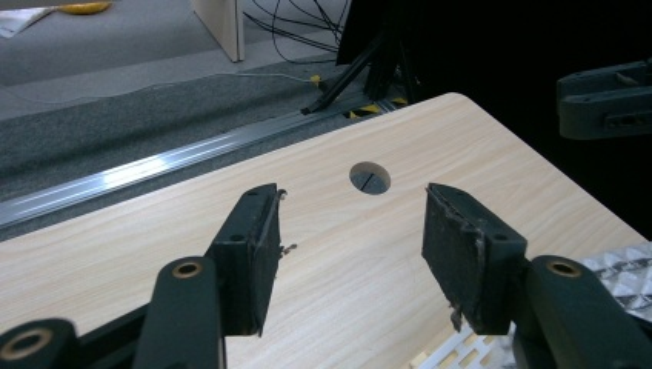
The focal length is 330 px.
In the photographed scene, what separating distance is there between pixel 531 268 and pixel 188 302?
0.065 m

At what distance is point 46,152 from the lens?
1.078 meters

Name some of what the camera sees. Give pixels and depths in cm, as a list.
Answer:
- cloth (628,272): 35.4 cm
- metal floor rail (154,165): 111.2 cm

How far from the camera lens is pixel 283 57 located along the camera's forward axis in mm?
1625

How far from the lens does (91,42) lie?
147.7cm

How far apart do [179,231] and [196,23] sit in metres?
1.730

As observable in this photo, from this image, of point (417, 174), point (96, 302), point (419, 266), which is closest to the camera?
point (96, 302)

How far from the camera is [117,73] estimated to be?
1374mm

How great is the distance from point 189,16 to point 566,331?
2.069m

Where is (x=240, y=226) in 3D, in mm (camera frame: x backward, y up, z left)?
(-77, -10, 20)

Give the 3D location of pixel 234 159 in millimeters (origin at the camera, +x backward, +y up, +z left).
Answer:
(-1198, 92, 328)

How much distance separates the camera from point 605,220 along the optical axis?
0.401m

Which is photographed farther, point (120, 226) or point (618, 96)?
point (120, 226)

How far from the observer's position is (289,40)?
5.693 feet

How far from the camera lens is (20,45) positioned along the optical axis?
1.376 metres

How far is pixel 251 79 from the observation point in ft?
4.876

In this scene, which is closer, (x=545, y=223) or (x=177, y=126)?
(x=545, y=223)

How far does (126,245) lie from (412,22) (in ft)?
4.077
